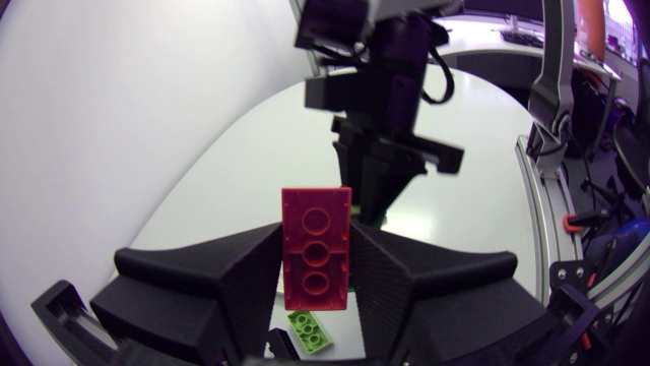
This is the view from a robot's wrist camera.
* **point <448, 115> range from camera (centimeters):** 48.7
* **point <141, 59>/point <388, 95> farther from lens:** point <141, 59>
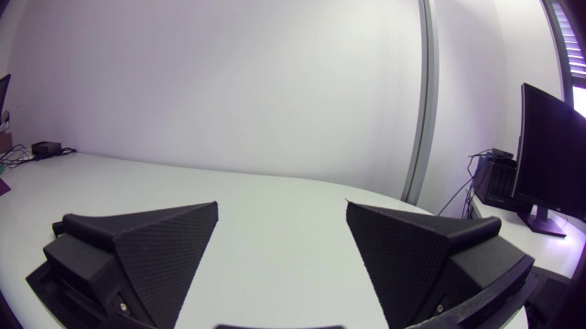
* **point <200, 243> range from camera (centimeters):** 8.5
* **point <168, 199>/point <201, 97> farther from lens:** point <201, 97>
